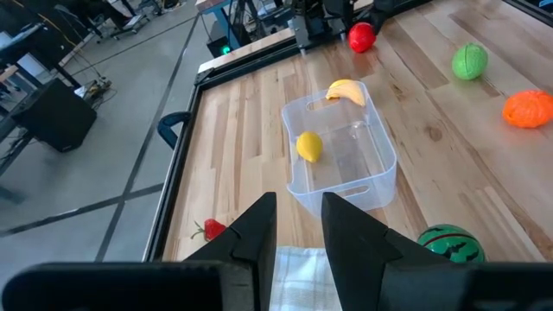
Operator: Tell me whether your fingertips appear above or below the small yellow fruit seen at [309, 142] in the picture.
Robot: below
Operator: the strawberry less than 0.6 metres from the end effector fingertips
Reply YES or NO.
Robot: YES
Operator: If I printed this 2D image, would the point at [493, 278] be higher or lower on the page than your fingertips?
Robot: lower
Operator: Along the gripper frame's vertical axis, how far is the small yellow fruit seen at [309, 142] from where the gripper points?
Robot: down 0.082 metres
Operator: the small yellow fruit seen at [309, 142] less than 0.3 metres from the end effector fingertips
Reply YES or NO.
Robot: NO
